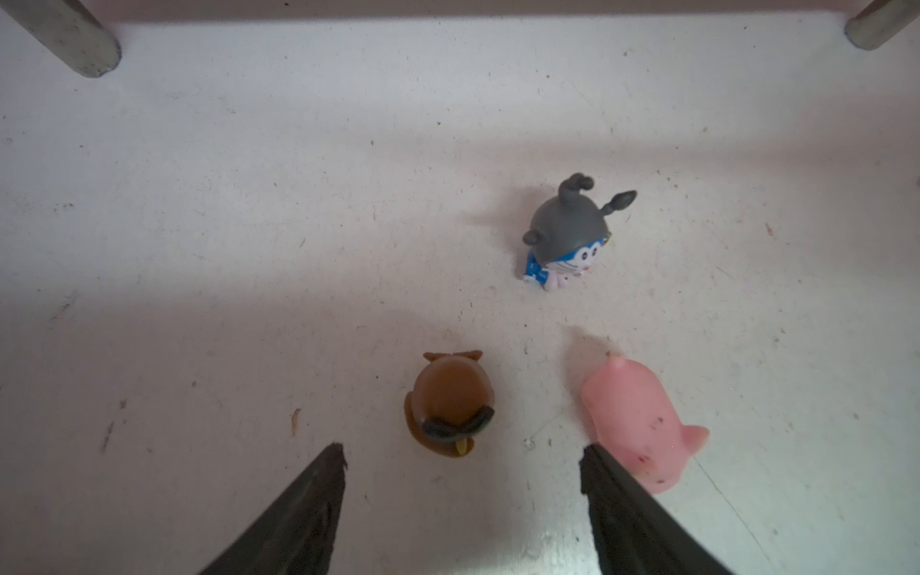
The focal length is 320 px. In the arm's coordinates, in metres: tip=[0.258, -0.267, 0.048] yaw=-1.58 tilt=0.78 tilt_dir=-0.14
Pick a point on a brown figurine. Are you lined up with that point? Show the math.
Brown figurine: at (448, 404)
Spot straight below the gripper: (449, 443)
Gap right in the picture ≈ -0.004 m
Gap up in the picture ≈ 0.016 m
Picture right, in the arm's axes = (cos(yaw), sin(yaw)) = (cos(-1.58), sin(-1.58)) = (-0.009, -1.000)
Picture up, in the arm's axes = (-sin(yaw), cos(yaw)) = (1.000, -0.009)
Move = gap right * picture right + gap up * picture up = -0.004 * (-0.009, -1.000) + 0.016 * (1.000, -0.009) = (0.016, 0.004) m
Goal = tip + move = (0.258, -0.267) + (0.016, 0.004) = (0.274, -0.263) m
Distance to move = sqrt(0.016^2 + 0.004^2) = 0.016 m
Lined up (within 0.02 m)? 0.016 < 0.02, so yes
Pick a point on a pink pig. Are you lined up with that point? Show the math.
Pink pig: at (643, 434)
Spot straight below the gripper: (449, 443)
Gap right in the picture ≈ 0.067 m
Gap up in the picture ≈ 0.006 m
Picture right, in the arm's axes = (cos(yaw), sin(yaw)) = (cos(-1.58), sin(-1.58)) = (-0.009, -1.000)
Picture up, in the arm's axes = (-sin(yaw), cos(yaw)) = (1.000, -0.009)
Move = gap right * picture right + gap up * picture up = 0.067 * (-0.009, -1.000) + 0.006 * (1.000, -0.009) = (0.005, -0.067) m
Goal = tip + move = (0.258, -0.267) + (0.005, -0.067) = (0.263, -0.334) m
Distance to move = sqrt(0.005^2 + (-0.067)^2) = 0.067 m
Lined up (within 0.02 m)? 0.067 >= 0.02, so no
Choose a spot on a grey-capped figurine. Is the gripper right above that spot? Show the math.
Grey-capped figurine: at (567, 236)
Spot straight below the gripper: (449, 443)
Gap right in the picture ≈ 0.037 m
Gap up in the picture ≈ 0.069 m
Picture right, in the arm's axes = (cos(yaw), sin(yaw)) = (cos(-1.58), sin(-1.58)) = (-0.009, -1.000)
Picture up, in the arm's axes = (-sin(yaw), cos(yaw)) = (1.000, -0.009)
Move = gap right * picture right + gap up * picture up = 0.037 * (-0.009, -1.000) + 0.069 * (1.000, -0.009) = (0.069, -0.038) m
Goal = tip + move = (0.258, -0.267) + (0.069, -0.038) = (0.327, -0.305) m
Distance to move = sqrt(0.069^2 + (-0.038)^2) = 0.079 m
Lined up (within 0.02 m)? 0.079 >= 0.02, so no
